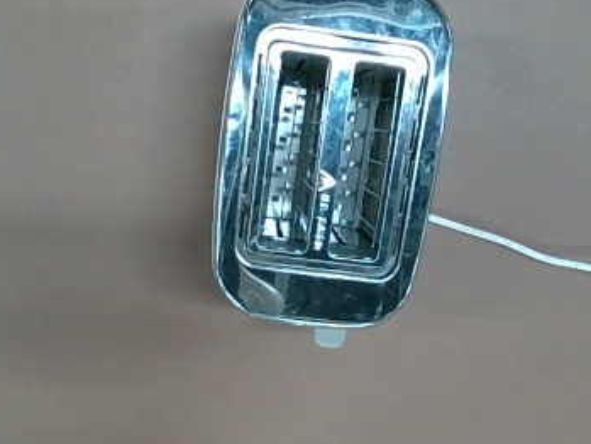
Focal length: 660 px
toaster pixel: (x=334, y=166)
